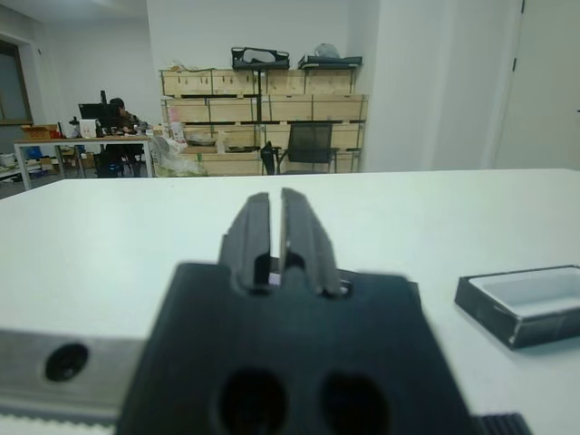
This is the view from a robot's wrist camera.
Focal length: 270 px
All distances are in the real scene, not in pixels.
Prompt: distance between point [507, 305] and point [550, 118]?
Response: About 2.8 meters, straight-line.

Prompt: Calculate the distance from point [521, 72] to point [417, 271].
Response: It's about 3.1 meters.

Prompt: Say how far point [508, 31] is from point [375, 197].
Response: Close to 3.1 meters.

Prompt: Depth of point [550, 118] from the viewer?
Response: It's about 2.0 meters away.

Prompt: Depth reading at point [572, 124]?
Response: Roughly 1.8 meters.

Prompt: Is point [375, 197] or is point [417, 271] the farther one from the camera?
Response: Point [375, 197] is deeper.

Prompt: Could you estimate how far point [521, 72] is from the camera?
Response: About 2.2 meters from the camera.

Prompt: Tell me how far into the scene point [508, 31] sits, measured from the camera.
Response: Point [508, 31] sits about 2.3 meters away.

